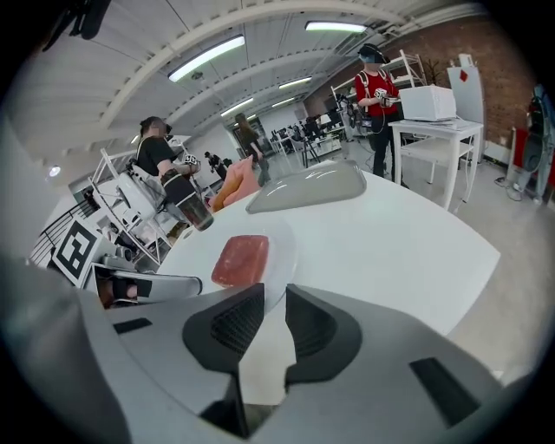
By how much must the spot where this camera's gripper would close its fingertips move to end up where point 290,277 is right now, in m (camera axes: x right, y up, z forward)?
(0.025, -0.028, 0.062)

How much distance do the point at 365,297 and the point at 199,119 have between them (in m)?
5.599

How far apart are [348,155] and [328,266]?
10.698ft

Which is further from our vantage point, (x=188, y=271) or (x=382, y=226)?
(x=188, y=271)

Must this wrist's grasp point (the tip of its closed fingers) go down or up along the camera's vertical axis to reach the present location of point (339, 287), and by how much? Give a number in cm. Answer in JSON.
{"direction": "down", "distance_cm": 2.9}

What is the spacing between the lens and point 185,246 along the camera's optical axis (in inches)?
16.89

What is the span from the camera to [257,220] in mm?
338

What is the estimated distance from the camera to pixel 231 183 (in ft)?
5.157

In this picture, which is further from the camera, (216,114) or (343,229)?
(216,114)

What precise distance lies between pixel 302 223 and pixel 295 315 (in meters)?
0.189

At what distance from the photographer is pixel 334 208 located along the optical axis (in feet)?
0.829

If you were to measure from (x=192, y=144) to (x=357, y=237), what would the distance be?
6508mm

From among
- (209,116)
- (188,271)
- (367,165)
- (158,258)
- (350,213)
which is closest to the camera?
(350,213)

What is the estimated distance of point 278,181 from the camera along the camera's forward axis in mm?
510

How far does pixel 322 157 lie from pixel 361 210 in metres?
3.531

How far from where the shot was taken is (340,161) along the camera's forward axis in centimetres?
42.4

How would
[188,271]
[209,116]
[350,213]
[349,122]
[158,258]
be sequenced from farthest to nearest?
[209,116], [349,122], [158,258], [188,271], [350,213]

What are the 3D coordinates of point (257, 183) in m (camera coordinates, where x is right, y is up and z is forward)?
(-0.260, 0.460, 1.664)

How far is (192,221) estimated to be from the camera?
0.457 meters

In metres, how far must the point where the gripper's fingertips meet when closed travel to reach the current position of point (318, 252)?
0.110

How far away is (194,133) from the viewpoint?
4.107 metres

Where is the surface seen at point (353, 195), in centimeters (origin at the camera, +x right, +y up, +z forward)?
(16.3, 5.0, 25.6)

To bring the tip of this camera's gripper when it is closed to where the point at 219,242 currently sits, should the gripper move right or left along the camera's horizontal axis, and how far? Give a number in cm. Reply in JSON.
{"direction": "left", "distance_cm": 14.0}

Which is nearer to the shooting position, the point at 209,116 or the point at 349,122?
the point at 349,122

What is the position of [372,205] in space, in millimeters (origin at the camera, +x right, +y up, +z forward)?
(178, 25, 213)

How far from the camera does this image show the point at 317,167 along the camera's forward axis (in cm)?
46.5

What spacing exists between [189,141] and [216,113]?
1716 millimetres
